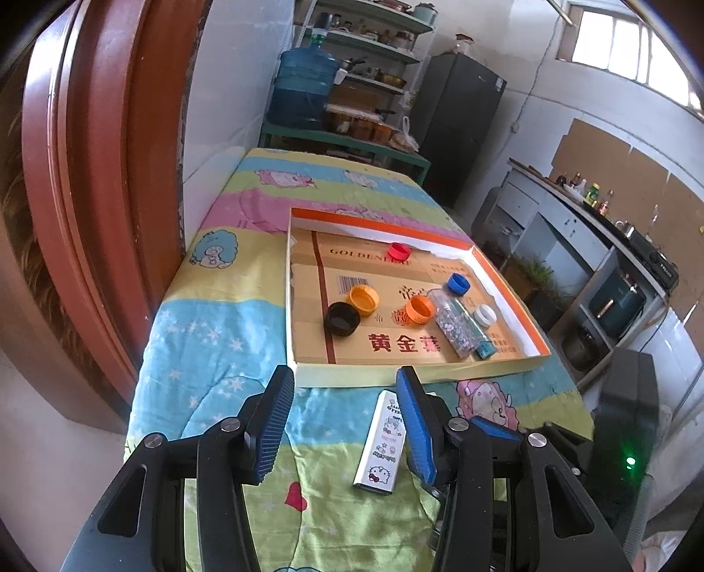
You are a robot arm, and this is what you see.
Question: which of the spot at (526, 364) and the spot at (139, 380) does the camera see from farther away
A. the spot at (139, 380)
B. the spot at (526, 364)
Answer: B.

Question: which is deeper the spot at (346, 407) or the spot at (336, 99)
A. the spot at (336, 99)
B. the spot at (346, 407)
Answer: A.

Question: Which is farther from the spot the photo was taken from, the spot at (445, 427) or the spot at (409, 111)?
A. the spot at (409, 111)
B. the spot at (445, 427)
Answer: A.

Question: Depth reading at the spot at (201, 237)?
A. 15.3 centimetres
B. 28.6 centimetres
Answer: B.

Question: Give an estimate of the distance between the spot at (346, 407) and the spot at (526, 364).
A. 34.6 centimetres
B. 13.2 centimetres
C. 56.1 centimetres
D. 21.3 centimetres
Answer: D.

